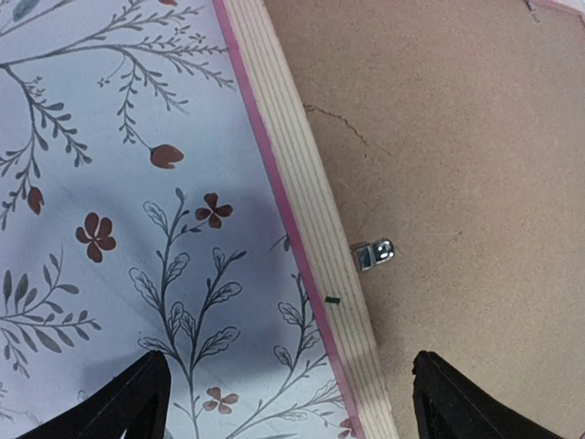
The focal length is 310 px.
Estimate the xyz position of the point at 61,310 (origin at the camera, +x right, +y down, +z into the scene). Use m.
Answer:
(-0.088, 0.037, 0.095)

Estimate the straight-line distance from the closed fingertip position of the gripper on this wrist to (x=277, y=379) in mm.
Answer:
23

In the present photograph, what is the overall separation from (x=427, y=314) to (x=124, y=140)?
0.133 metres

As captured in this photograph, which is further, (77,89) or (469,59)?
(469,59)

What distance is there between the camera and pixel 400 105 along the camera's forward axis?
109mm

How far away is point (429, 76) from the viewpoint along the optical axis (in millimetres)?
112

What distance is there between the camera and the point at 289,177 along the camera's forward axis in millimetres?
93

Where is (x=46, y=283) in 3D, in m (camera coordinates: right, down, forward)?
(-0.094, 0.027, 0.093)

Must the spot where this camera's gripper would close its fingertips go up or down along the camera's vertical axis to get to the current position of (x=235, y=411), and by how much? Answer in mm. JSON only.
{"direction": "down", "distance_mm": 28}

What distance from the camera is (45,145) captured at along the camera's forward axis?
93 mm

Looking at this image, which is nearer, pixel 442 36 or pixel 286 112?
pixel 286 112

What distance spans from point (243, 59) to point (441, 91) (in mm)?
81

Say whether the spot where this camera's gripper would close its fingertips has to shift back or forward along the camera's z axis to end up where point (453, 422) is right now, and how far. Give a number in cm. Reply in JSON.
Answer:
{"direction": "back", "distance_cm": 3.1}

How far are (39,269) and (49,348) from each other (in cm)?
3.3

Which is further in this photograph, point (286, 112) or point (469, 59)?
point (469, 59)

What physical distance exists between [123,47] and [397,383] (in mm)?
175

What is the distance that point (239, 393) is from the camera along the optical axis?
0.357 feet

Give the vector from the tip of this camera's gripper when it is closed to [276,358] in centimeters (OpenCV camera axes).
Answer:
(-0.5, 0.4, 1.9)

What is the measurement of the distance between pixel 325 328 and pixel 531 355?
138 millimetres

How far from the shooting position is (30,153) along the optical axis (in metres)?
0.092

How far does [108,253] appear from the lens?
9.9 centimetres

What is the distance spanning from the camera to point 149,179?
0.103m

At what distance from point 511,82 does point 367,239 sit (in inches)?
4.70

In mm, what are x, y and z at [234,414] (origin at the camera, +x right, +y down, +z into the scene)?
(-23, 82, 108)

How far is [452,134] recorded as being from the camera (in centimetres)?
11.4
